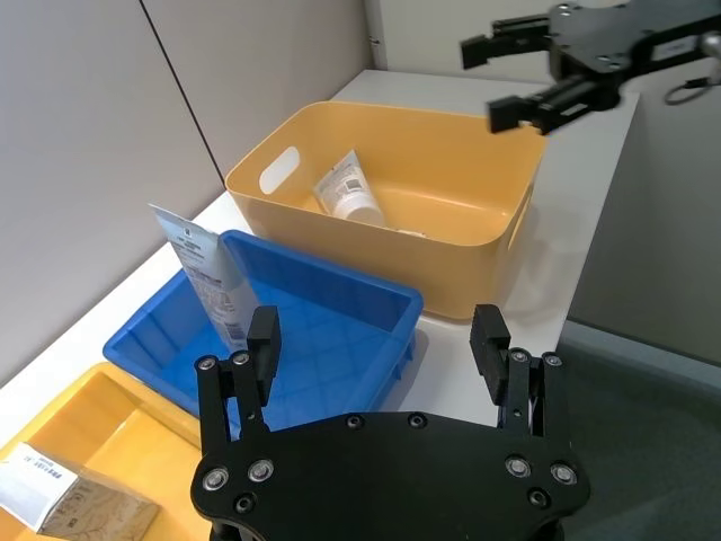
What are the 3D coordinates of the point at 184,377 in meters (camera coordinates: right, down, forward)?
(-0.172, 0.104, 0.433)

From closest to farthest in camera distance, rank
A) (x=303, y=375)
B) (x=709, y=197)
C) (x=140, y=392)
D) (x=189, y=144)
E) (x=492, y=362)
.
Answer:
(x=492, y=362) < (x=140, y=392) < (x=303, y=375) < (x=189, y=144) < (x=709, y=197)

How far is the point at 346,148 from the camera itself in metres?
0.551

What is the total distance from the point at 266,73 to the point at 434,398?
54.3 centimetres

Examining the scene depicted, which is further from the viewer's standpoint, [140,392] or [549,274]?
[549,274]

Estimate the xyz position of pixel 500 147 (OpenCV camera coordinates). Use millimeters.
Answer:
(146, -128, 456)

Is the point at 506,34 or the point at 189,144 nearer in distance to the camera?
the point at 506,34

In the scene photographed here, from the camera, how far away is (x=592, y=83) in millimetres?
241

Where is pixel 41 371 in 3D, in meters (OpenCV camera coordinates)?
(-0.331, 0.105, 0.456)

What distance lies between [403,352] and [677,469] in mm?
1010

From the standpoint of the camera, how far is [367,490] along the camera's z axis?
0.354 feet

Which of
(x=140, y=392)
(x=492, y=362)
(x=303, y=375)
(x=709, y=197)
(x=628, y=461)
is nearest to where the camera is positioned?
(x=492, y=362)

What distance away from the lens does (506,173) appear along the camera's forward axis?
0.477 meters

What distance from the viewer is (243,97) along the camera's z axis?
653mm

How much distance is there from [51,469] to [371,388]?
0.199 m

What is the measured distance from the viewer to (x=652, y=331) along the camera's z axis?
1.099 m

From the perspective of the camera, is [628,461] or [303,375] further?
[628,461]

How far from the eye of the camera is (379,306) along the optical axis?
41.7 cm

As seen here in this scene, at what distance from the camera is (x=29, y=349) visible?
471 millimetres

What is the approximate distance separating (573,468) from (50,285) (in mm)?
531

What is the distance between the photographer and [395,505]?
0.105 metres

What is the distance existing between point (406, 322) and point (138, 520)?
238 mm

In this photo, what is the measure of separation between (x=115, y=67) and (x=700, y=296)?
115.2 centimetres
